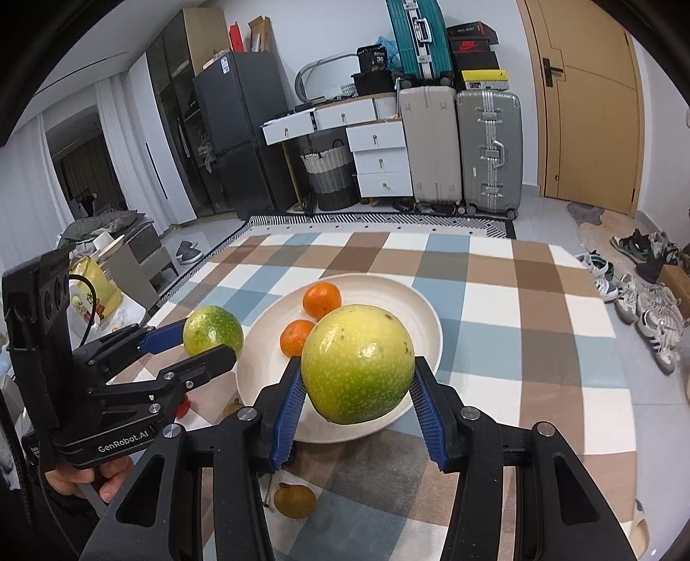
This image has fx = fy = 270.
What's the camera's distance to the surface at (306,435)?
17.9 centimetres
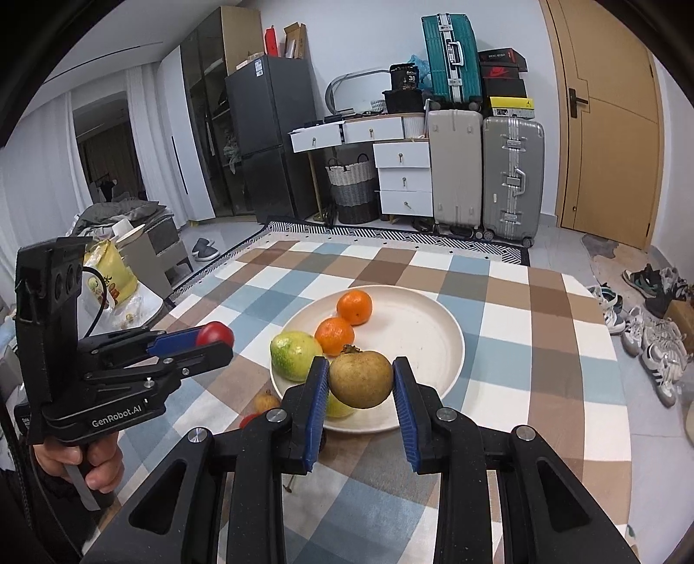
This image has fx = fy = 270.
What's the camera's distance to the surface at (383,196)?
160.4 centimetres
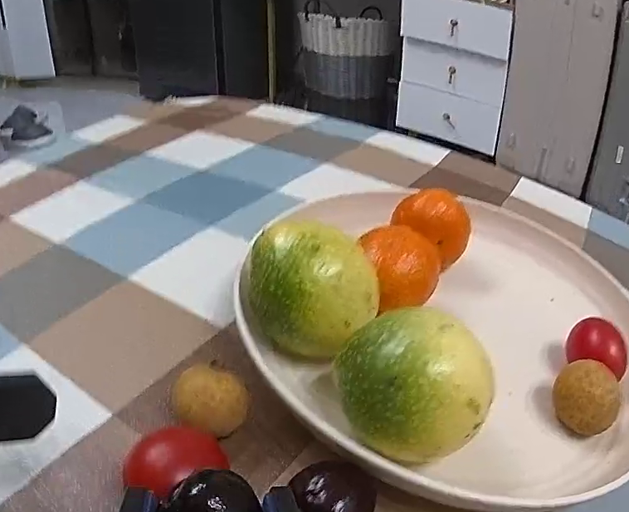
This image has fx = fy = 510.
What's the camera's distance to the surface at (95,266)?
25.3 centimetres
